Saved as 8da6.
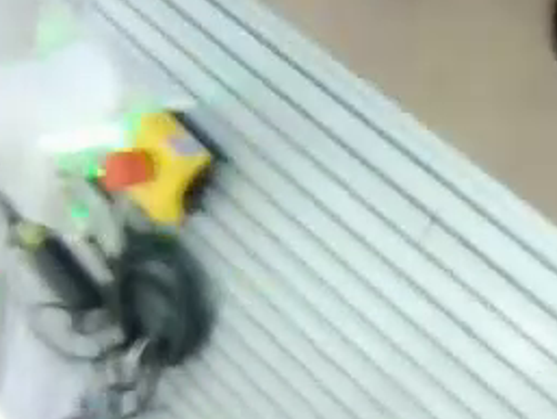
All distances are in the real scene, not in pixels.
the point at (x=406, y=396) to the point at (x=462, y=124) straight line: 31.2 centimetres
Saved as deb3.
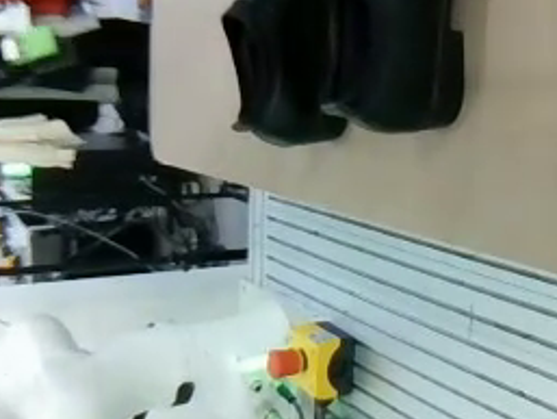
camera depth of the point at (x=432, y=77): 55.4 centimetres
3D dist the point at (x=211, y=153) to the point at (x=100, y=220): 302.2 centimetres
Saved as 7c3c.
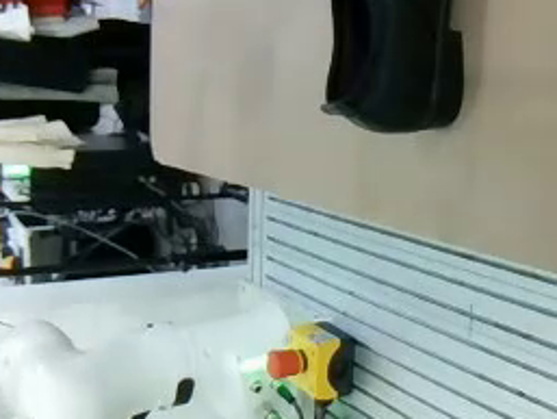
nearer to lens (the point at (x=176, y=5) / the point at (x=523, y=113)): The point at (x=523, y=113)
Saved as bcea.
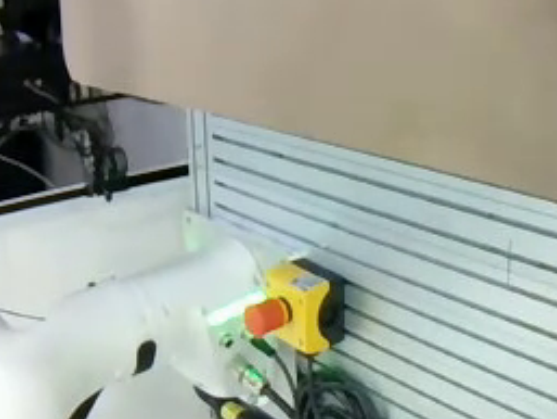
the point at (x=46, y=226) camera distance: 122.6 centimetres
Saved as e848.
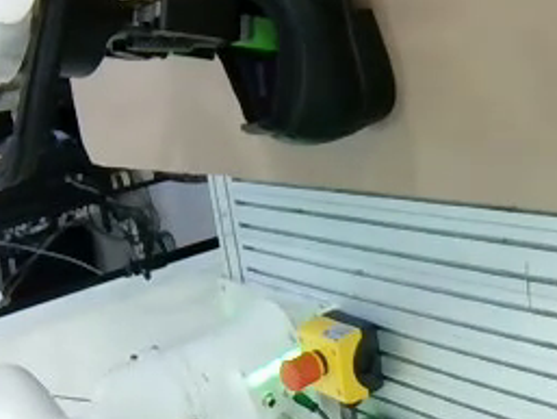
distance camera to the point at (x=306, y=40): 48.9 centimetres
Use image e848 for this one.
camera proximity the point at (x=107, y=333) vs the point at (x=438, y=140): The point at (x=438, y=140)
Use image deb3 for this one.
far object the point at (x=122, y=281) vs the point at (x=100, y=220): The point at (x=100, y=220)
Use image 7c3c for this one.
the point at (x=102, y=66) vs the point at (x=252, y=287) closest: The point at (x=252, y=287)
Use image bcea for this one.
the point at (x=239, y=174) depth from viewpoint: 97.3 centimetres
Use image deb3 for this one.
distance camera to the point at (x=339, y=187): 74.3 centimetres
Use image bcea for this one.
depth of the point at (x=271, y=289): 86.3 centimetres
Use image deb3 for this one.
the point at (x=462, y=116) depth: 57.8 centimetres
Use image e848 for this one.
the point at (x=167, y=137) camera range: 81.5 centimetres
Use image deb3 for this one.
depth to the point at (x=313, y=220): 106.3 centimetres
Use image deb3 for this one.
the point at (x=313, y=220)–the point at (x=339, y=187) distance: 32.2 centimetres
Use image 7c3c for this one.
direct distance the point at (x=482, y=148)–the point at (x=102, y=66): 183.6 centimetres
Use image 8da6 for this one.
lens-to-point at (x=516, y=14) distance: 40.2 centimetres
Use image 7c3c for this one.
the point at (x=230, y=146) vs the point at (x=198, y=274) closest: The point at (x=230, y=146)
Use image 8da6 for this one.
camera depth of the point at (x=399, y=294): 64.9 centimetres
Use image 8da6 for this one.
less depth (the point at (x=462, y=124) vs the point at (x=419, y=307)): The point at (x=462, y=124)
